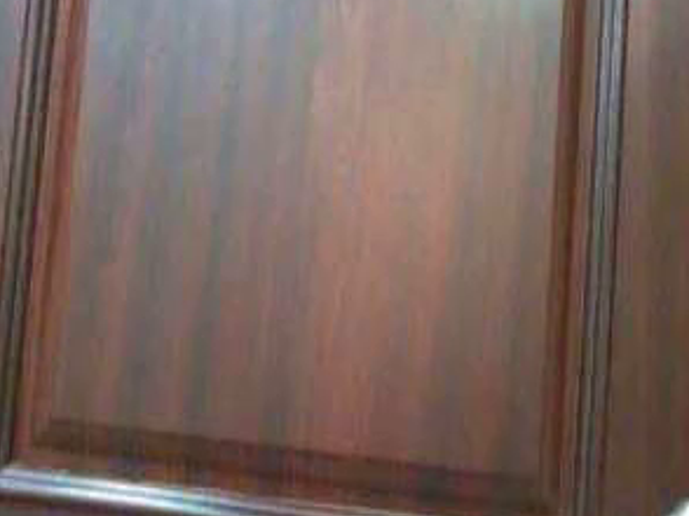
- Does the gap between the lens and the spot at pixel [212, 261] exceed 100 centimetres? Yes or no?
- no
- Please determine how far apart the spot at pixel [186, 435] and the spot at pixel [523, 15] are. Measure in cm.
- 34.8 centimetres
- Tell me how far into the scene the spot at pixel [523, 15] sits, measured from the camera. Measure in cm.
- 60.3 centimetres
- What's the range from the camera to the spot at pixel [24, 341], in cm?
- 55.7 centimetres
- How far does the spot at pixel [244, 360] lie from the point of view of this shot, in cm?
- 55.8 centimetres
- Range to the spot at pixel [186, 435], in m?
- 0.548 metres
